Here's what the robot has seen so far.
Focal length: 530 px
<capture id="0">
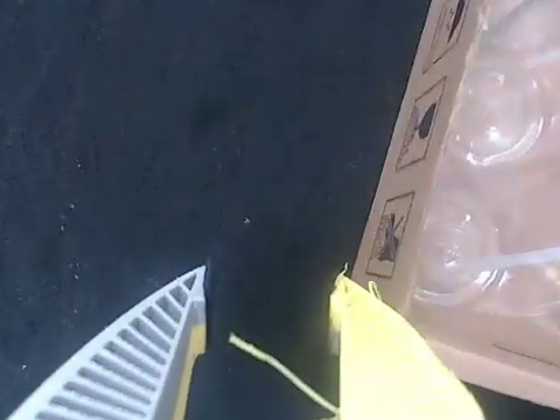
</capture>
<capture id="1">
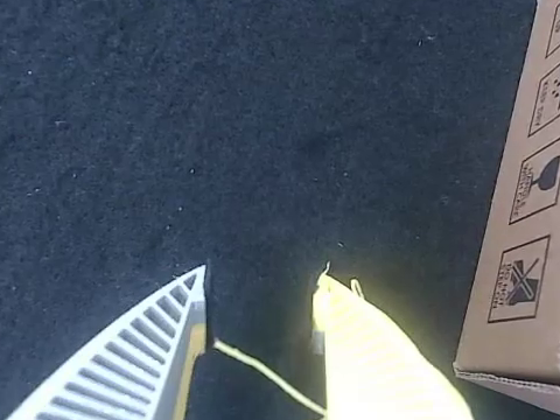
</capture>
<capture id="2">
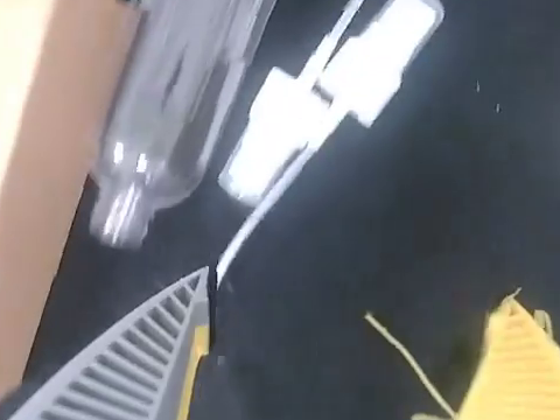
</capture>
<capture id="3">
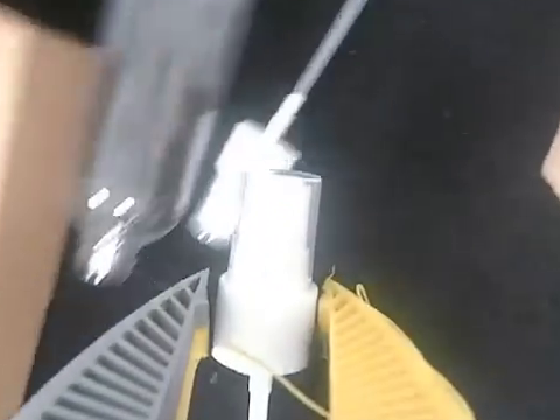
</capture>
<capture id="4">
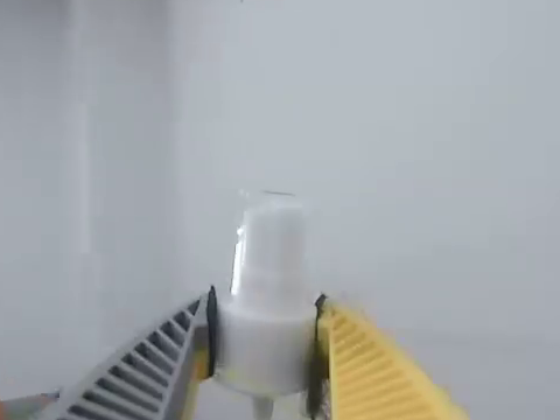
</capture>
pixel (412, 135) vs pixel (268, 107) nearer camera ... pixel (412, 135)
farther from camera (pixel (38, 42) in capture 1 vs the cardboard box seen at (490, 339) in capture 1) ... pixel (38, 42) in capture 1
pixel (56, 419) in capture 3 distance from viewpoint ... 82 mm
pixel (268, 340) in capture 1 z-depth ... 160 mm
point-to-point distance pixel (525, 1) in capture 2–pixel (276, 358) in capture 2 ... 159 mm
